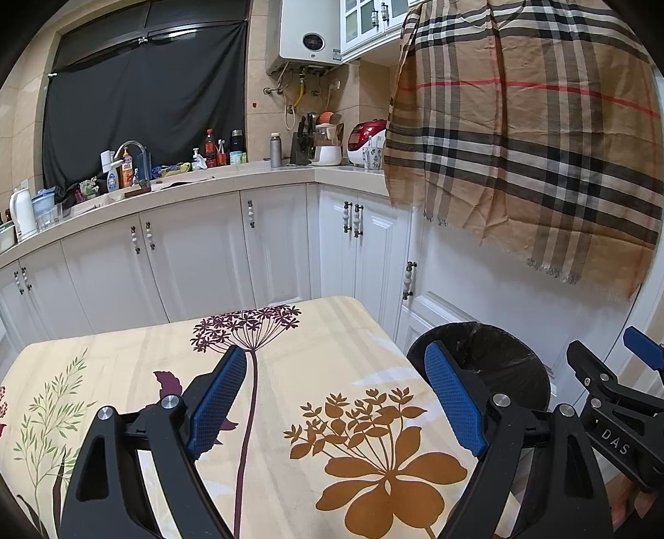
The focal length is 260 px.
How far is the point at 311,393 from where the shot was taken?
250mm

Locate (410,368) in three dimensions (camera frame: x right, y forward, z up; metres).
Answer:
(0.091, 0.274, -0.115)

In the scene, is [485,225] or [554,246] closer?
[554,246]

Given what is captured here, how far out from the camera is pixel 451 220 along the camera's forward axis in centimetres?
47.9

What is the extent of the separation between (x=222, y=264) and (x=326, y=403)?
94.5cm

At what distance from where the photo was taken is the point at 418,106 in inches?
19.14

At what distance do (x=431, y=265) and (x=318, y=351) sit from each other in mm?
443

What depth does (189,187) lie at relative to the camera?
0.842 m

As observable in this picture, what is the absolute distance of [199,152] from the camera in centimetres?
129.4

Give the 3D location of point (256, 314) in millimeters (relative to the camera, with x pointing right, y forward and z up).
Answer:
(-115, 378, -69)

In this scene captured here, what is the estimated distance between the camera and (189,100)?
1.125 m

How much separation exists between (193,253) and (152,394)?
0.851 meters

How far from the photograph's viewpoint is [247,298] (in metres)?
1.170

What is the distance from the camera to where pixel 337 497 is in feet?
0.475

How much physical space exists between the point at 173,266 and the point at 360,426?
1013 mm

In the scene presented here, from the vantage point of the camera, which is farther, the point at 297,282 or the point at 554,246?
the point at 297,282
